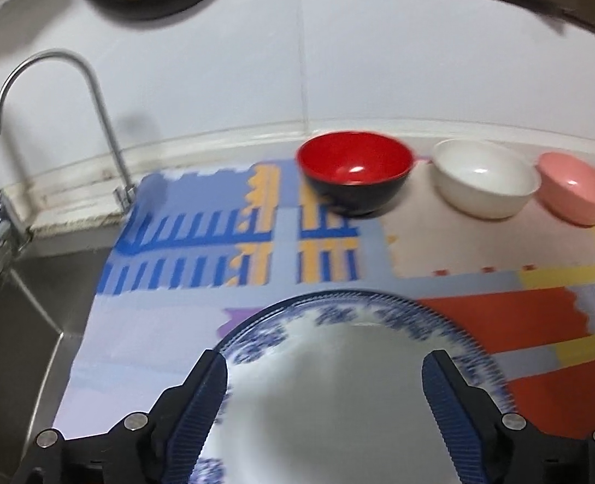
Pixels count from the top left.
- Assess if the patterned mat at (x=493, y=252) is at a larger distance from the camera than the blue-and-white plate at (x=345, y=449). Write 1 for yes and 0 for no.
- 1
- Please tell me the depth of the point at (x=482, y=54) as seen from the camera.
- 33.3 cm
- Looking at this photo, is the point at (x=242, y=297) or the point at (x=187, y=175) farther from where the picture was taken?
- the point at (x=187, y=175)
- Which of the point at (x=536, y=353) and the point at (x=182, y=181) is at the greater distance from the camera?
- the point at (x=182, y=181)
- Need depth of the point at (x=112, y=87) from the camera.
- 36.5 cm
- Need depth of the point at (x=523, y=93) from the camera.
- 35.8 cm
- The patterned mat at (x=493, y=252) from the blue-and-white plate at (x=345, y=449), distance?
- 23.3 cm
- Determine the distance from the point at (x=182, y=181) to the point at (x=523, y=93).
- 48.3 cm
